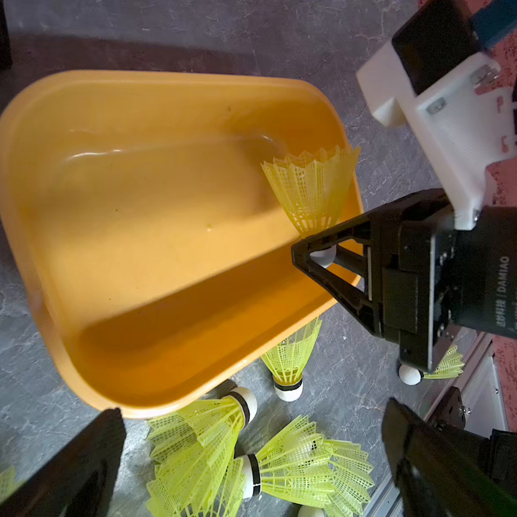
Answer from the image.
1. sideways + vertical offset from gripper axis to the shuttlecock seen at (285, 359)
right 2.5cm / down 8.4cm
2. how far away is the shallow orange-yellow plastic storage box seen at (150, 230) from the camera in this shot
21.1cm
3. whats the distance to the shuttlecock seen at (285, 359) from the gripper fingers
14.0cm
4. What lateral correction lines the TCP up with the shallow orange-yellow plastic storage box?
left 7.5cm
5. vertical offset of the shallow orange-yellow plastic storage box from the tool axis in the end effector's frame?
up 0.8cm
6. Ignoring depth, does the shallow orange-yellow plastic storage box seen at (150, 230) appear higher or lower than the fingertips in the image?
higher
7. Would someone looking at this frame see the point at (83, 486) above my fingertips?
no
